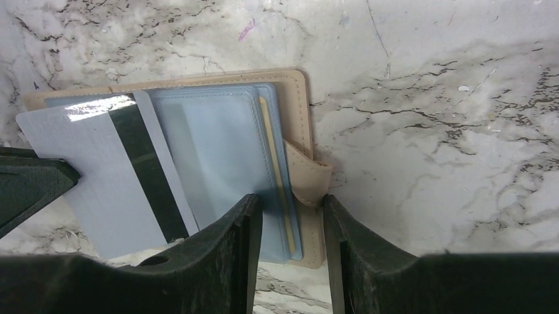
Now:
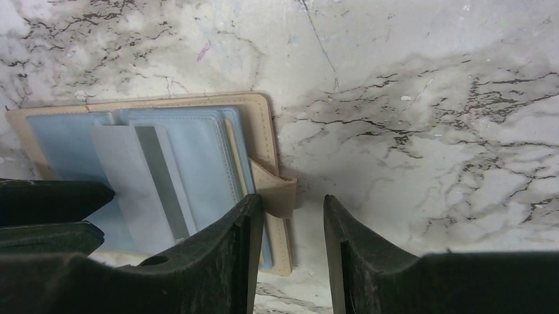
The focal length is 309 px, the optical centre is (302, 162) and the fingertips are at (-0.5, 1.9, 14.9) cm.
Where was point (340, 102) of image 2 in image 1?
[390, 90]
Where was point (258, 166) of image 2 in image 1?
[293, 148]
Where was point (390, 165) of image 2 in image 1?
[438, 161]
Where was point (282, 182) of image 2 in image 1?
[317, 166]
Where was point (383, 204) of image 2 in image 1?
[426, 204]
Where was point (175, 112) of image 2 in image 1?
[207, 90]
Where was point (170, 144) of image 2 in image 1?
[198, 123]
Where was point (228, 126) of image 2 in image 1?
[262, 103]
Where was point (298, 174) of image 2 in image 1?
[336, 166]
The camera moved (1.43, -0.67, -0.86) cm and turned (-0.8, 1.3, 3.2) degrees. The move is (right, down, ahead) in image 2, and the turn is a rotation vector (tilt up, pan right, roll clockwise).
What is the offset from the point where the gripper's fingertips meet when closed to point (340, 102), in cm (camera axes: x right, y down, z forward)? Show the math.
Same point in image 1: (390, 90)
Lens distortion: small
Corrected for the turn = (390, 90) rotated by (0.8, -1.3, -3.2) degrees = (379, 81)
Shift in x = 379 - 340 = 39 px
Pixels from centre = 379 - 302 = 77 px
Depth = (focal length * move right - pixels from centre * move ahead) / shift = (309 * 1.43 - 77 * (-0.86)) / 39 = (441.87 - (-66.22)) / 39 = 508.09 / 39 = 13.0 cm
Right of the camera = (x - centre x) * depth / focal length = (340 - 302) * 13.0 / 309 = 1.6 cm
Down from the camera = (y - centre y) * depth / focal length = (102 - 162) * 13.0 / 309 = -2.5 cm
Offset = (right, down, depth) - fingertips = (1.6, -2.5, 13.0) - (-0.5, 1.9, 14.9) = (2.1, -4.4, -1.9) cm
Would the fingertips close on that exact spot? no
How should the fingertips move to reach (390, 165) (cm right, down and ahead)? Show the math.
Same point in image 1: (438, 161)
Lens distortion: small
Corrected for the turn = (438, 161) rotated by (0.8, -1.3, -3.2) degrees = (429, 149)
Shift in x = 429 - 390 = 39 px
Pixels from centre = 429 - 302 = 127 px
Depth = (focal length * move right - pixels from centre * move ahead) / shift = (309 * 1.43 - 127 * (-0.86)) / 39 = (441.87 - (-109.22)) / 39 = 551.09 / 39 = 14.1 cm
Right of the camera = (x - centre x) * depth / focal length = (390 - 302) * 14.1 / 309 = 4.0 cm
Down from the camera = (y - centre y) * depth / focal length = (165 - 162) * 14.1 / 309 = 0.1 cm
Offset = (right, down, depth) - fingertips = (4.0, 0.1, 14.1) - (-0.5, 1.9, 14.9) = (4.5, -1.8, -0.8) cm
Would the fingertips close on that exact spot? maybe
